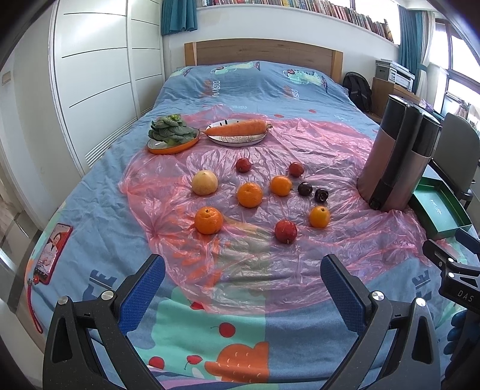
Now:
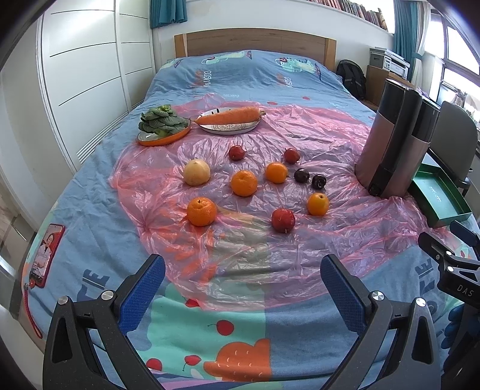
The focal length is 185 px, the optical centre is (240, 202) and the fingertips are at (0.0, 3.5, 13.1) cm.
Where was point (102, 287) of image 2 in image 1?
[109, 287]
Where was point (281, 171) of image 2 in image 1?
[285, 184]
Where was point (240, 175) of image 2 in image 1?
[246, 187]
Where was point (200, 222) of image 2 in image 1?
[207, 230]
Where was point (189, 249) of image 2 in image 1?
[196, 255]
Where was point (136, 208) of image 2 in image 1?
[145, 214]
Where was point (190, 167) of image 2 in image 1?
[199, 177]
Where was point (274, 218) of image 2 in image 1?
[277, 229]
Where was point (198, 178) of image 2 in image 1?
[206, 188]
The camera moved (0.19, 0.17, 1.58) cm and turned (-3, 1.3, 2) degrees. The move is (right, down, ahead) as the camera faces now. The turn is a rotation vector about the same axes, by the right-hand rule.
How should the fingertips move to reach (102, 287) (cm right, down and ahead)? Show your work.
In image 1: (109, 287)
Lens distortion: too large to triangulate
Estimated depth ≈ 19.1 cm
Right of the camera ≈ -20.2 cm
Down from the camera ≈ 12.4 cm
Offset = (right, down, depth) - fingertips = (-20.2, 12.4, 19.1) - (0.0, 3.5, 13.1) = (-20.2, 8.9, 6.0) cm
Would the fingertips close on that exact spot? no
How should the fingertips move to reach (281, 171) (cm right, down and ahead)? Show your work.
In image 1: (285, 184)
Lens distortion: small
With the camera's turn undone = (285, 184) rotated by (3, -1.3, -2) degrees = (280, 173)
Parallax in y = 173 - 171 = 2 px, too small to triangulate
Estimated depth ≈ 32.3 cm
Right of the camera ≈ 7.3 cm
Down from the camera ≈ -5.6 cm
Offset = (right, down, depth) - fingertips = (7.3, -5.6, 32.3) - (0.0, 3.5, 13.1) = (7.3, -9.1, 19.2) cm
Would the fingertips close on that exact spot? no
